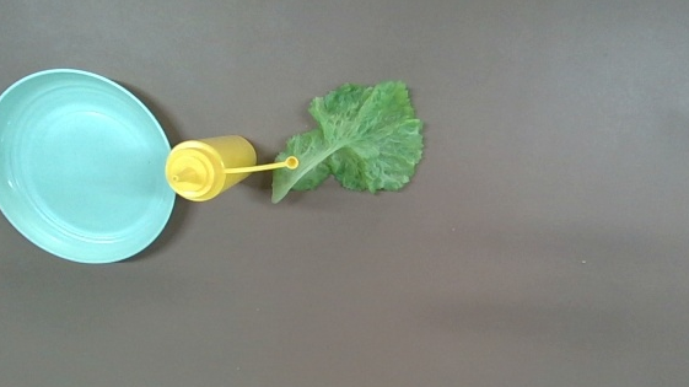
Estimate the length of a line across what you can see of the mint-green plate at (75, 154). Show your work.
Physical span ≈ 20.0 cm
Edges: (67, 69), (86, 262)
Span in pixels = √((86 − 67)² + (262 − 69)²) = 194 px
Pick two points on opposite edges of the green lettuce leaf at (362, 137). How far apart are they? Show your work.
Physical span ≈ 14.0 cm
Edges: (286, 145), (421, 132)
Span in pixels = √((421 − 286)² + (145 − 132)²) = 136 px
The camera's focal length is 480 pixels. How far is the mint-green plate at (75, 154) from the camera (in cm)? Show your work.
Distance from the camera = focal length × physical span ÷ span in pixels = 480 × 20.0 ÷ 194 = 49.5 cm
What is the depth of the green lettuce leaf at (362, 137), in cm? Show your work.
Distance from the camera = focal length × physical span ÷ span in pixels = 480 × 14.0 ÷ 136 = 49.4 cm
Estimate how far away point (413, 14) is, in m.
0.468
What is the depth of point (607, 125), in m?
0.496
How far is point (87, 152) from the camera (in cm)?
50.3
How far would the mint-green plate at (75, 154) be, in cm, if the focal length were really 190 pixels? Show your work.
Distance from the camera = focal length × physical span ÷ span in pixels = 190 × 20.0 ÷ 194 = 19.6 cm
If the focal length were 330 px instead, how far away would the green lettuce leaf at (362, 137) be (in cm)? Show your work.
Distance from the camera = focal length × physical span ÷ span in pixels = 330 × 14.0 ÷ 136 = 34.0 cm
